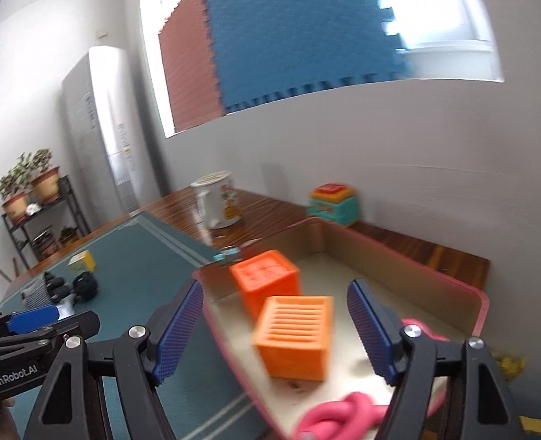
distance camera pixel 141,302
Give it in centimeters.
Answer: 31.8 cm
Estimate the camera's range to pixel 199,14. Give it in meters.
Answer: 0.558 m
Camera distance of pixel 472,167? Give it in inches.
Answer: 8.1 in
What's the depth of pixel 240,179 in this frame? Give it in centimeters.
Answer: 69.5 cm
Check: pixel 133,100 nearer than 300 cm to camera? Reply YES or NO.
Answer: YES
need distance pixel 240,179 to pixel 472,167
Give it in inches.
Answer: 23.2 in
